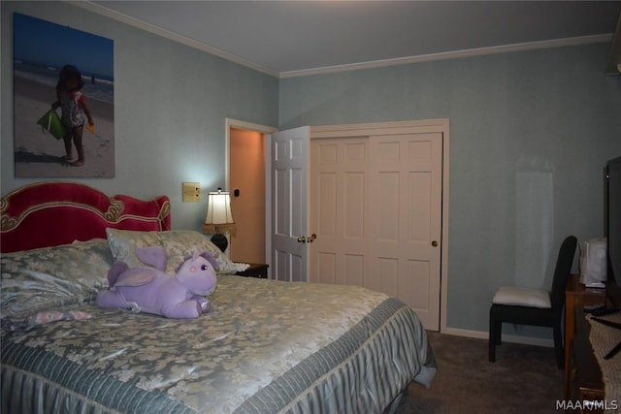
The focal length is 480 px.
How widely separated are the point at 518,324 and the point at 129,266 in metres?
3.01

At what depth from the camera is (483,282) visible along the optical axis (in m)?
4.35

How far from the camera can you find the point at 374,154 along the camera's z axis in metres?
4.80

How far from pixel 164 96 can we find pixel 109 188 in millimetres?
883

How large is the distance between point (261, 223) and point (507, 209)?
2983 mm

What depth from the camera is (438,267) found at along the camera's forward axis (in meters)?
4.56

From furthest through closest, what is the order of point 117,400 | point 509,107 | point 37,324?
point 509,107
point 37,324
point 117,400

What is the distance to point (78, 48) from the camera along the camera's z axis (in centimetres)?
304

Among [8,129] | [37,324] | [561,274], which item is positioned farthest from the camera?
[561,274]

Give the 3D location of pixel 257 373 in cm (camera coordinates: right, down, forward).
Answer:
(-18, 58, 167)

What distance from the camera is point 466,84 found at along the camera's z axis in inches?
172

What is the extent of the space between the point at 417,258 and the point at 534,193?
3.92 ft

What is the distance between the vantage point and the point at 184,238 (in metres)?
3.12

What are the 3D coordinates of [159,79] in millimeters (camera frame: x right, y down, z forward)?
(-1148, -975, 3654)

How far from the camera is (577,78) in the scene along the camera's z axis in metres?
3.97

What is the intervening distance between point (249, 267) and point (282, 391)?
2.30 m

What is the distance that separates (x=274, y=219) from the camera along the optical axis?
16.4 feet

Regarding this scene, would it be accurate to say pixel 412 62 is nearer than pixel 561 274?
No

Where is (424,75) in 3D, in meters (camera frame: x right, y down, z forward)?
(1.07, -1.24, 4.52)

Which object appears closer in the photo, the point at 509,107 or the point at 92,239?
the point at 92,239

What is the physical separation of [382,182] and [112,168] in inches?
101

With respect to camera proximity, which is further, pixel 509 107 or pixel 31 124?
pixel 509 107

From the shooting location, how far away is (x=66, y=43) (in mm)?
2979
